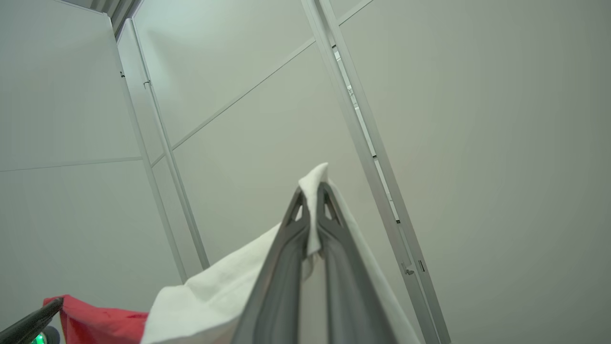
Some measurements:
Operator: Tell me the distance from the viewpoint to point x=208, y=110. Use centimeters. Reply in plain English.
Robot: It's about 101.0 centimetres away.
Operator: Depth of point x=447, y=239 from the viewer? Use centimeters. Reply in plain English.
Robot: 63.1 centimetres, roughly.
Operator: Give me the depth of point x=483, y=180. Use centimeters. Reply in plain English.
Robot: Close to 57.2 centimetres.
